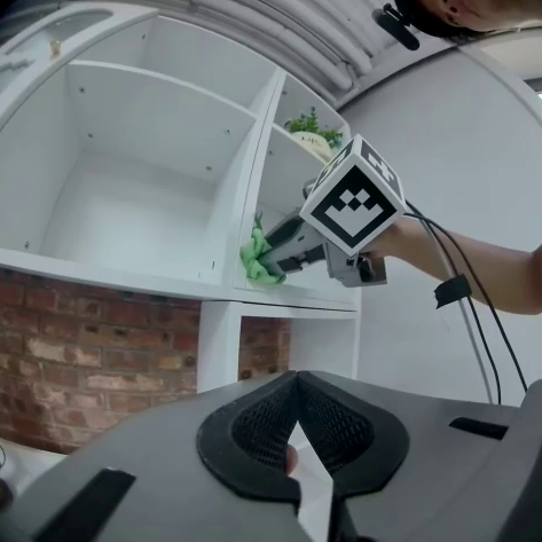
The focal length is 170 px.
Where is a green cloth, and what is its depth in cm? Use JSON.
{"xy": [250, 251], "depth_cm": 21.2}
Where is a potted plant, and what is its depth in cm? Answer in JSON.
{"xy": [322, 143], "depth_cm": 33.6}
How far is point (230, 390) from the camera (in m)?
0.083
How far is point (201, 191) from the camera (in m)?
0.397
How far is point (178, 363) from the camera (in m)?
0.387
